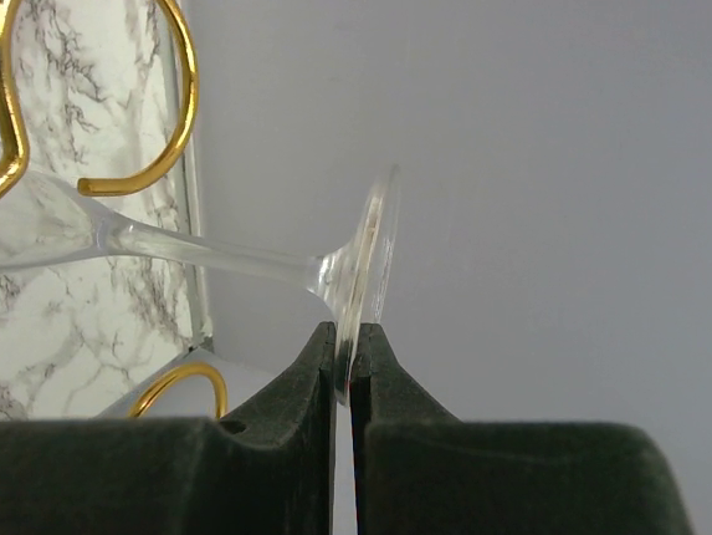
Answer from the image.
Based on this photo, what's the distance between the spot at pixel 252,375 and the spot at pixel 455,312?
A. 50 cm B. 31 cm
B
Based on this photo, what's the distance between the spot at pixel 511,42 and the spot at pixel 169,392?
A. 16 cm B. 29 cm C. 54 cm D. 102 cm
C
Based on this photo, what's the distance between the spot at pixel 408,81 and the spot at pixel 615,316?
A. 11 cm B. 17 cm C. 45 cm D. 28 cm
D
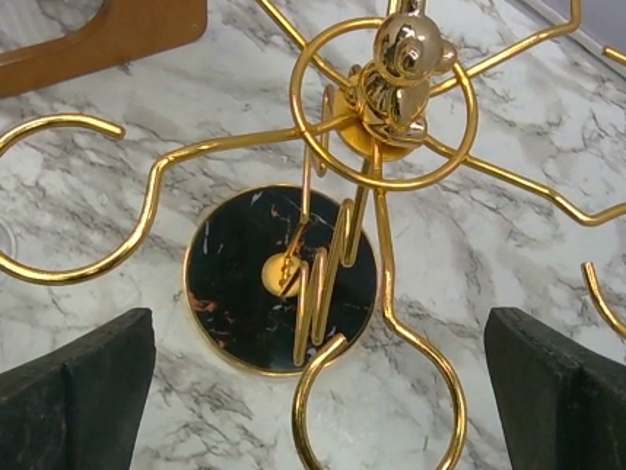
Based on this photo, what's the distance between the spot at pixel 168,175 and the spot at pixel 422,81?
A. 35 cm B. 17 cm C. 70 cm D. 9 cm
A
Based on this photo, what's the distance between the spot at pixel 257,213 and the spot at pixel 561,257?
A. 55 cm B. 29 cm C. 15 cm D. 8 cm
B
Based on this photo, what's the distance between the spot at pixel 565,380 and the spot at pixel 273,67?
A. 84 cm B. 48 cm
B
